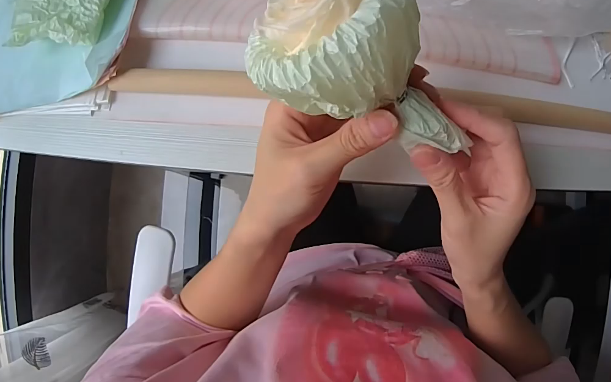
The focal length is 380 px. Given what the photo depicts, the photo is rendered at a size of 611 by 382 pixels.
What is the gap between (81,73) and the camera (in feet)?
0.93

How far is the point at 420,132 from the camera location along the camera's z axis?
0.18 metres

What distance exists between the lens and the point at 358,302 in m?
0.37

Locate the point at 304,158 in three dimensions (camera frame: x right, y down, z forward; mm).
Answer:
(-1, -17, 192)

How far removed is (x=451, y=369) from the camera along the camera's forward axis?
0.785 feet

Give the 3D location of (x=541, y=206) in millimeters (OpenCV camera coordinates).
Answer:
(649, 60, 897)

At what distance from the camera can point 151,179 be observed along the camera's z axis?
1.03 m

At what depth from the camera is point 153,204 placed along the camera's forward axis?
1066 millimetres

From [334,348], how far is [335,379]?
1.18 inches

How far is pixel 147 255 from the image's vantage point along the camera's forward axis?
43.2 cm

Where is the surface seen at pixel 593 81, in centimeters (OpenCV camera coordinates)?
(27.6, -9.9, 27.3)

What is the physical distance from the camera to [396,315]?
35.9 centimetres

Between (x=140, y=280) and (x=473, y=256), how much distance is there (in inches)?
15.08

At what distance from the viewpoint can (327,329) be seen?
27.5 cm
